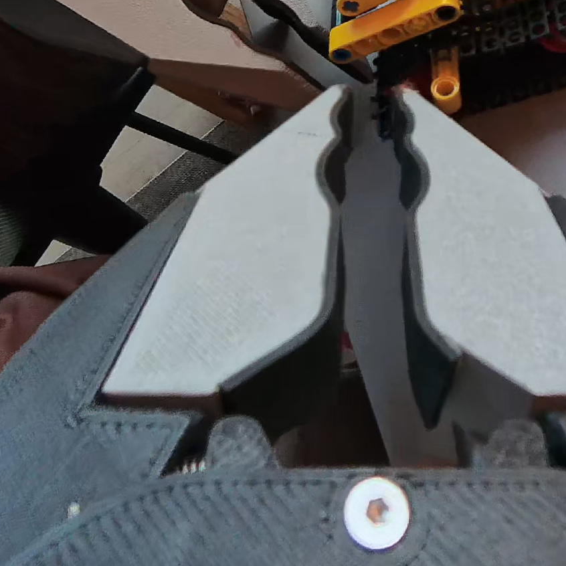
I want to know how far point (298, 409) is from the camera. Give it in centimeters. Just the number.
8.0
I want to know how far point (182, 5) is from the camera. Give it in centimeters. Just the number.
16.1
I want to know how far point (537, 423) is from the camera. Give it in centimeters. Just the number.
6.5
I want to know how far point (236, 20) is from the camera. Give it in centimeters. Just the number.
103.9
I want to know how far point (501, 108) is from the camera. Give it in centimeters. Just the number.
14.3
